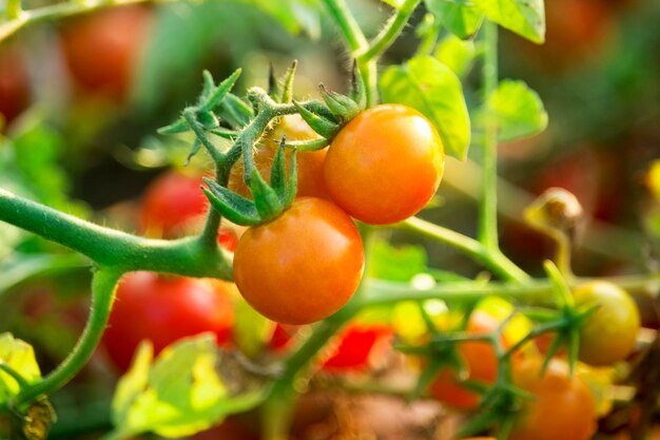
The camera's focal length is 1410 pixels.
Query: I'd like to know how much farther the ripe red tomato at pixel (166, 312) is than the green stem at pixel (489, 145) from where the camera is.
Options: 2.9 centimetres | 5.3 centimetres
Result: 5.3 centimetres
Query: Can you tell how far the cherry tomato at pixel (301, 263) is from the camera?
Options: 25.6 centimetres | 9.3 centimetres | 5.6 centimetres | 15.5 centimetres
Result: 25.6 centimetres
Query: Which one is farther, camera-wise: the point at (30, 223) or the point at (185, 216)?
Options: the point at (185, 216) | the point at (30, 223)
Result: the point at (185, 216)
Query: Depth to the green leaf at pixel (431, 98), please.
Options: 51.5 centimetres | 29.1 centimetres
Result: 29.1 centimetres
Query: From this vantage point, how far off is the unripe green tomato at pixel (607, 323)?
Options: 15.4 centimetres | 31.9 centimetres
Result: 31.9 centimetres
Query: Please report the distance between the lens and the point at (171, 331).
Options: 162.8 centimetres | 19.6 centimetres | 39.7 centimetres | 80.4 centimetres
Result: 39.7 centimetres
